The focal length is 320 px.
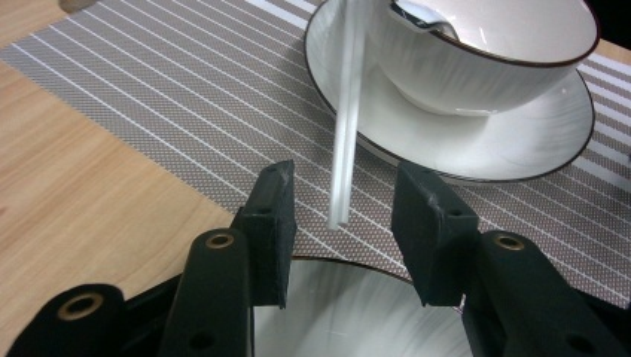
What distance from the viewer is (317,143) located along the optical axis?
192mm

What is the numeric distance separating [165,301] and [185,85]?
170mm

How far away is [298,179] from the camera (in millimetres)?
178

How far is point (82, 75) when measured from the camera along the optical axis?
0.198 metres

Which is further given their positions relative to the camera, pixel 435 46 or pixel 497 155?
pixel 497 155

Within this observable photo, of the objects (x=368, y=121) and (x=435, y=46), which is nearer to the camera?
(x=435, y=46)

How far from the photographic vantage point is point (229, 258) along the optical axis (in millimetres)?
65

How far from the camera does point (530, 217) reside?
0.600 ft

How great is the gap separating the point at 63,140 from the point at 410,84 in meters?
0.188

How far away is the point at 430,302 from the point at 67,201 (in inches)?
6.62

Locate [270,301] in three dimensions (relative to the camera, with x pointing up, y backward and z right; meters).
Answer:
(-0.030, -0.079, -0.011)

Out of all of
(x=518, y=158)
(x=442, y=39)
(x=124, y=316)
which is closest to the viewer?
(x=124, y=316)

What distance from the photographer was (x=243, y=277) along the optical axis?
60mm

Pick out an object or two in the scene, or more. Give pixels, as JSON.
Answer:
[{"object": "bowl", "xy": [482, 51]}]

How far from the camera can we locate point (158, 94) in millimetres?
197

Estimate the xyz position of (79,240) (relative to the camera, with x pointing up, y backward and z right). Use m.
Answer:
(-0.028, -0.147, -0.108)

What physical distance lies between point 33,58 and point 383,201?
23.1cm

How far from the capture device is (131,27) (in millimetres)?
226
